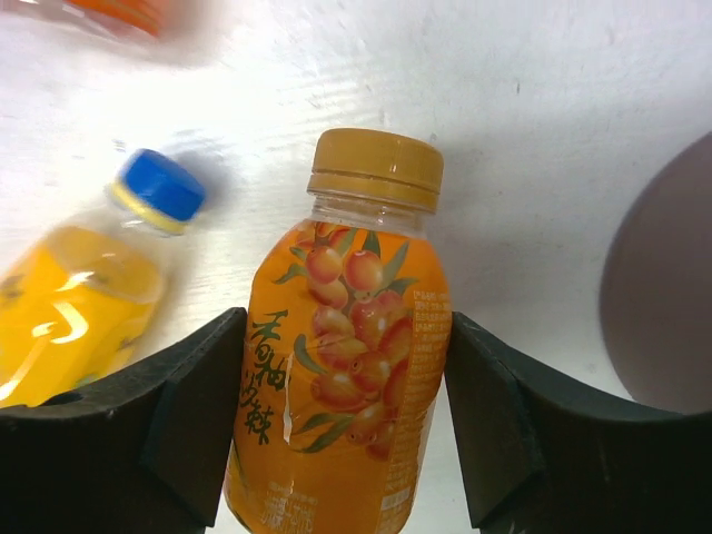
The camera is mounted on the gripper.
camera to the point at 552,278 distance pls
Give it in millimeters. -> Roughly 192 mm from the viewpoint.
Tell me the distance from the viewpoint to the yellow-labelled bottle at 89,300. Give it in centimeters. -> Approximately 15.4 cm.
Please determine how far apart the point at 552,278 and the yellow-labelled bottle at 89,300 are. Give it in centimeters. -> I'd say 18.5 cm.
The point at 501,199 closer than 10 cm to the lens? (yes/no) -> no
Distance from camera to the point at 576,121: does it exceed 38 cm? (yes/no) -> no
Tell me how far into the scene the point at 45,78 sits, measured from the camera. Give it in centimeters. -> 17.7 cm.
